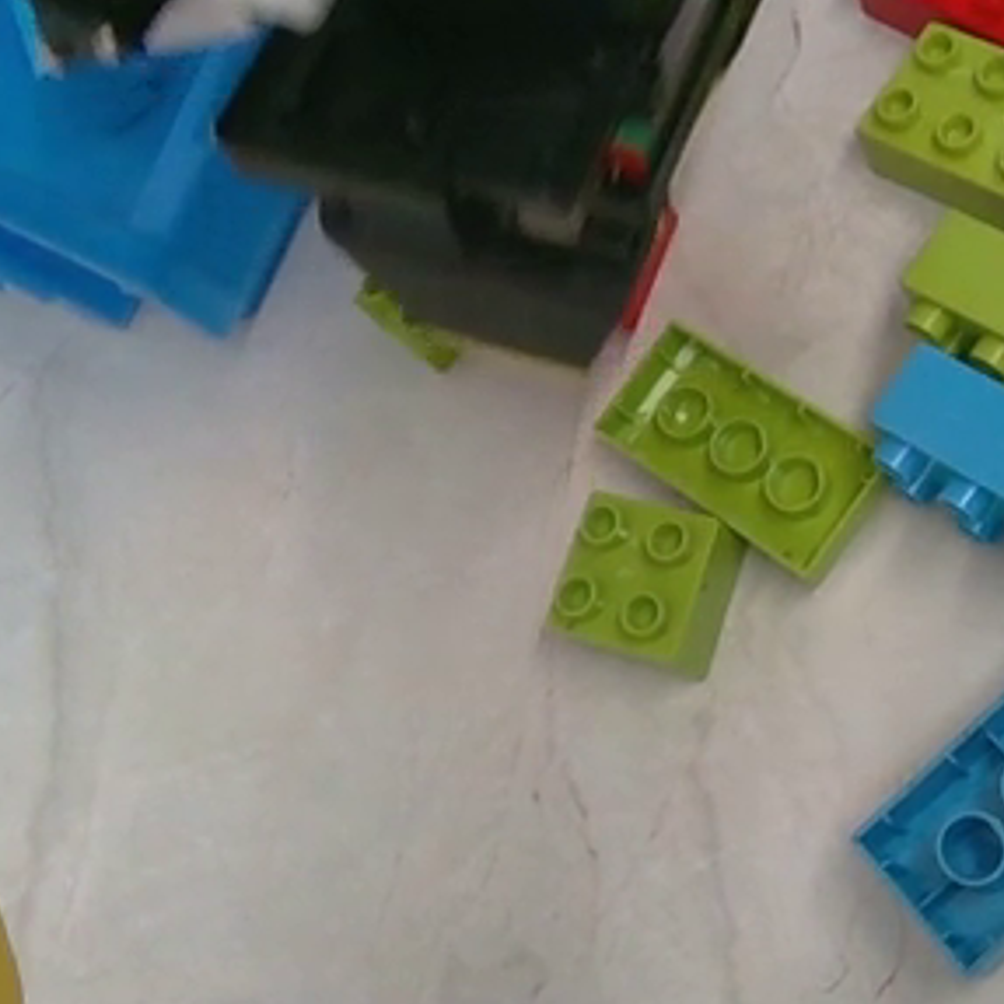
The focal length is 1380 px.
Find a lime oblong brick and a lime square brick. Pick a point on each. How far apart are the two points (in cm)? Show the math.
Lime oblong brick: at (757, 456), depth ≈ 29.5 cm
Lime square brick: at (648, 578), depth ≈ 28.8 cm
Difference in the image plane ≈ 3.4 cm
Depth difference = 29.5 - 28.8 = 0.7 cm
Straight-line distance = √(difference in the image plane² + depth difference²) = √(3.4² + 0.7²) = 3.5 cm
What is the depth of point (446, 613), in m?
0.32
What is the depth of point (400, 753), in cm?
31.5
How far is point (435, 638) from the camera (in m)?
0.32
